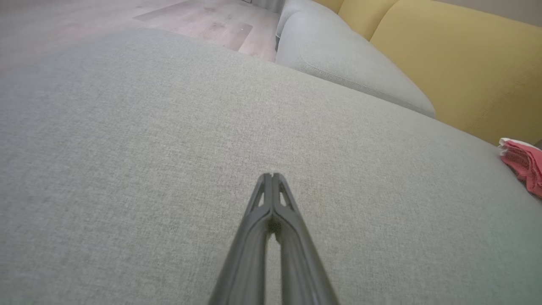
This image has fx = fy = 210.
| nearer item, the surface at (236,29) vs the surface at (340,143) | The surface at (340,143). |
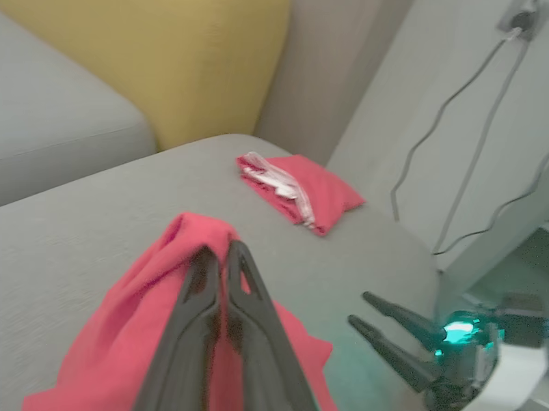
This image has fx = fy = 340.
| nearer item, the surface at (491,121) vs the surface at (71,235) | The surface at (71,235). |
